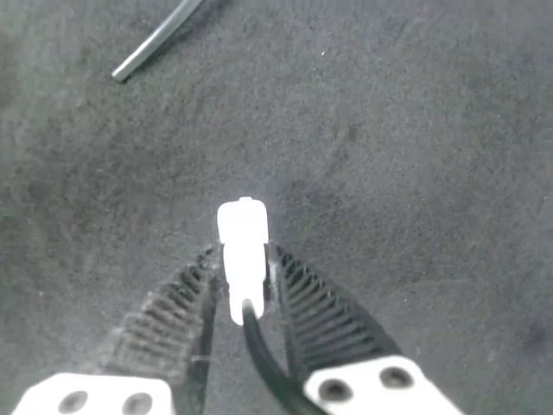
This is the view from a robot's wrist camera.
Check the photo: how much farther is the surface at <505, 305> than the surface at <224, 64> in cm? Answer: 2.9 cm
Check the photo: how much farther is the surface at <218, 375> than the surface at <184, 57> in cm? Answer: 2.3 cm
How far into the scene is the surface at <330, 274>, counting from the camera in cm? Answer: 16.1 cm
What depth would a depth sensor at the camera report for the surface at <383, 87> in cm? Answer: 15.0 cm
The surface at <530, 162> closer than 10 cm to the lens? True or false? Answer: false
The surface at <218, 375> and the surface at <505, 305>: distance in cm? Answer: 12.8 cm
